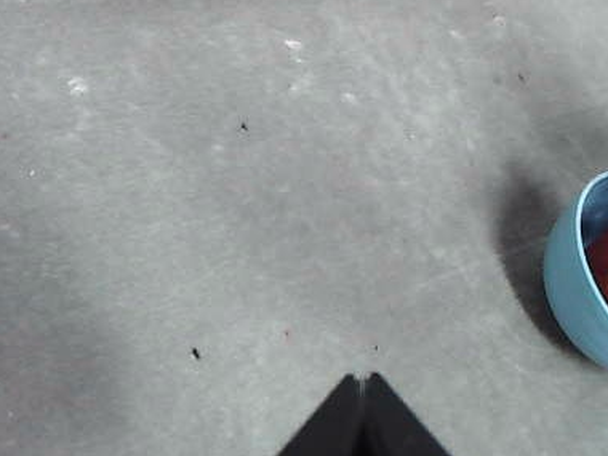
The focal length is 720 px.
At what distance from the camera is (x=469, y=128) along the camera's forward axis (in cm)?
44.7

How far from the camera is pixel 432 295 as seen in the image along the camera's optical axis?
0.38 meters

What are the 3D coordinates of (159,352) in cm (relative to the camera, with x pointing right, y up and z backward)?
(-6.0, -5.2, -31.1)

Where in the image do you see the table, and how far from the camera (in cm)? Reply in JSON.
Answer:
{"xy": [162, 184], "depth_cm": 34.6}

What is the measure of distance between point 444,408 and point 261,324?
0.10 m

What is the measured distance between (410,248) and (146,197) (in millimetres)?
140

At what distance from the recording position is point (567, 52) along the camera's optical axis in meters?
0.53

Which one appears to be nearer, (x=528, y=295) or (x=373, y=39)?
(x=528, y=295)

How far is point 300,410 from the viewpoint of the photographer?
32.4 centimetres

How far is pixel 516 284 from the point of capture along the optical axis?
40.7 cm

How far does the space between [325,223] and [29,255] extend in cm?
13.9

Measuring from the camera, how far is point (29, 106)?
336 millimetres

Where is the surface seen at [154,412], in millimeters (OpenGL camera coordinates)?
(-60, -74, -300)

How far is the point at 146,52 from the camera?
37.5 cm

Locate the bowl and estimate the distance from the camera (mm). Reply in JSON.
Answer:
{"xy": [570, 288], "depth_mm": 359}

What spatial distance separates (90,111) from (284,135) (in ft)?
0.32

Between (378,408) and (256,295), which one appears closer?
(378,408)

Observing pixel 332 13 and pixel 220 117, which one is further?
pixel 332 13

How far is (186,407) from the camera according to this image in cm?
30.5
